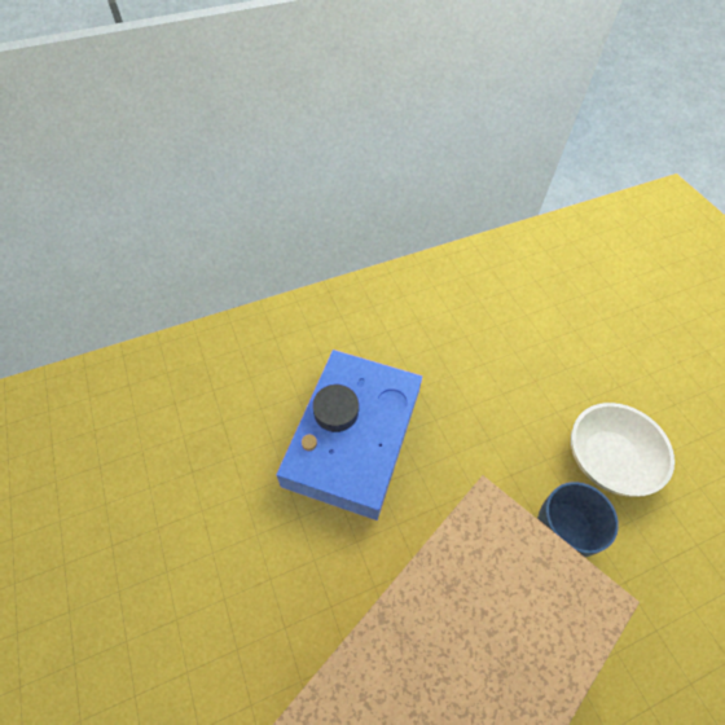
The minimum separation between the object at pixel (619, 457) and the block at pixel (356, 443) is 17.8 centimetres.
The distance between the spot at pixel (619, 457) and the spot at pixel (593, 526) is 9.4 centimetres.
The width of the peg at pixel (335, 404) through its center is 5.1 centimetres.
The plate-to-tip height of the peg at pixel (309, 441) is 0.8 centimetres.
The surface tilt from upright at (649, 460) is 54°.
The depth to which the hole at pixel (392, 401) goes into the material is 0.5 centimetres.
